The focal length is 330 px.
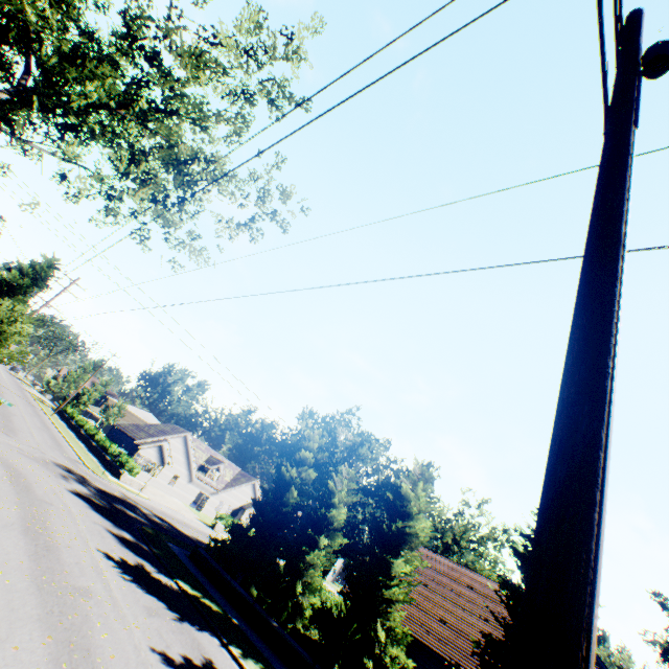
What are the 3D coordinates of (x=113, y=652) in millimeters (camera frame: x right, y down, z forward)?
(-5732, 8252, 8672)

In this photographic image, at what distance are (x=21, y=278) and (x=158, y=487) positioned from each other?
29984 millimetres

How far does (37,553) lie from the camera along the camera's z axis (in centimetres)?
1103

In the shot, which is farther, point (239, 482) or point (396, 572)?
point (239, 482)

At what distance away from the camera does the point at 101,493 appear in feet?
77.2

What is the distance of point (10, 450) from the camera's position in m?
20.3

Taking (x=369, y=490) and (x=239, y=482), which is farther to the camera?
(x=239, y=482)

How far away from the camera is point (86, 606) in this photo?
985cm

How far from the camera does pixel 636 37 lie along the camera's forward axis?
3949 mm

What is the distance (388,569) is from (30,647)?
44.9 ft

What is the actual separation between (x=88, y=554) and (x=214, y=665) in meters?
6.54

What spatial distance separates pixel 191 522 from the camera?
34.6 m

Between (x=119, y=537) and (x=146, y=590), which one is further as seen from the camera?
(x=119, y=537)

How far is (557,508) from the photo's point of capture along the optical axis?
1.27m

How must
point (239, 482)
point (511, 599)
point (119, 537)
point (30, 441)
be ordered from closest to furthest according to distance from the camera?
point (511, 599)
point (119, 537)
point (30, 441)
point (239, 482)

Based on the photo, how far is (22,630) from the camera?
7.57 metres

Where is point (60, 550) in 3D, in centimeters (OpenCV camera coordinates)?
(-997, 784, 1215)

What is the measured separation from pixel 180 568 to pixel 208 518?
31703mm

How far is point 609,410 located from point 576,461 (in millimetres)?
300

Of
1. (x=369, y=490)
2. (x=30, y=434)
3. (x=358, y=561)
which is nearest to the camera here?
(x=358, y=561)

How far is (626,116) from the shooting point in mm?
2889

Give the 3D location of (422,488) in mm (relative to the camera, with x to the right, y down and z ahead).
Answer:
(4832, 8434, 18297)

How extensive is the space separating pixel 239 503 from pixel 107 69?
182ft
